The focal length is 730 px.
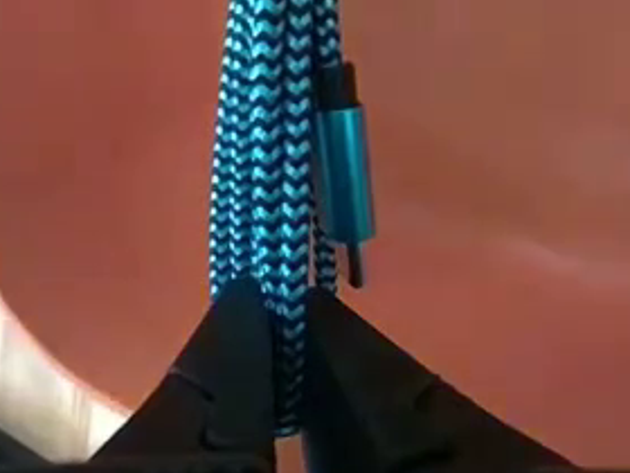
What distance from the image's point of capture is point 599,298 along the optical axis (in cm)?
15.4

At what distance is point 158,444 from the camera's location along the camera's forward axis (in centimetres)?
6.2

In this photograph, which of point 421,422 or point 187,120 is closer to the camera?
point 421,422

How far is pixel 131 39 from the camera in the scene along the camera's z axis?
144 mm

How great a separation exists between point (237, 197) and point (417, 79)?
0.246 feet

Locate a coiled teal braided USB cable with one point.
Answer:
[271,48]

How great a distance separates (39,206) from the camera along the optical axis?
135 mm

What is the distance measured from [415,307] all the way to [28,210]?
8.0 centimetres

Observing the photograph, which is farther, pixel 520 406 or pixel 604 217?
pixel 604 217

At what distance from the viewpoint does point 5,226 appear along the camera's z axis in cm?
13.0

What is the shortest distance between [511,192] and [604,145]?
0.02 meters

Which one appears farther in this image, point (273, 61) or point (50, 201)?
point (50, 201)

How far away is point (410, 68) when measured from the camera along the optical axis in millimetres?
160

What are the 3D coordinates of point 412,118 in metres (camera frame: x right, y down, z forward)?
(0.021, -0.026, 0.164)

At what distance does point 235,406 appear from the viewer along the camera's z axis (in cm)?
7.0

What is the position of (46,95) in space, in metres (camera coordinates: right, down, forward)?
(-0.051, -0.027, 0.132)

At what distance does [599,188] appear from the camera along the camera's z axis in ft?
0.50

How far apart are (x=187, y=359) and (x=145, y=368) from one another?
5.5cm
